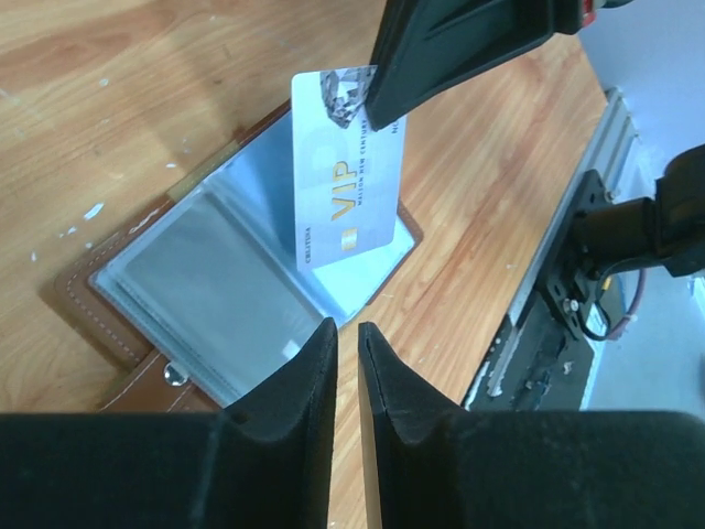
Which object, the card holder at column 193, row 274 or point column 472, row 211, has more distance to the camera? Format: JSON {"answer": "point column 472, row 211"}
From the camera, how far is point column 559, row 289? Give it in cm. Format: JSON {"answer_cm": 39.9}
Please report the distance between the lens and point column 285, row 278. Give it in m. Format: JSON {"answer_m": 0.215}
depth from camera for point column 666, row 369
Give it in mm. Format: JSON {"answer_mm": 557}
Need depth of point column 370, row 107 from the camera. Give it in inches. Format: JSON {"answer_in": 7.3}
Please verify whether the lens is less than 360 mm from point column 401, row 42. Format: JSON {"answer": true}
